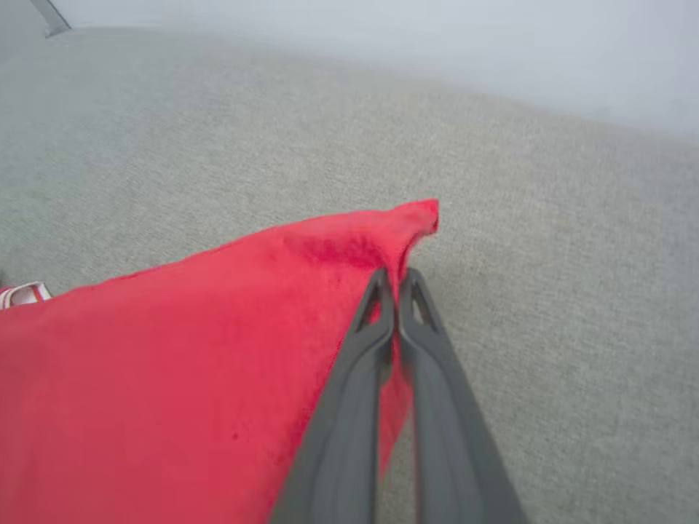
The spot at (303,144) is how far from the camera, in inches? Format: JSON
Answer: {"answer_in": 12}
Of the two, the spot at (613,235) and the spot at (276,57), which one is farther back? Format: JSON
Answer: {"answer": "spot at (276,57)"}
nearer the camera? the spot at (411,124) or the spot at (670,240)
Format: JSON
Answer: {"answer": "spot at (670,240)"}
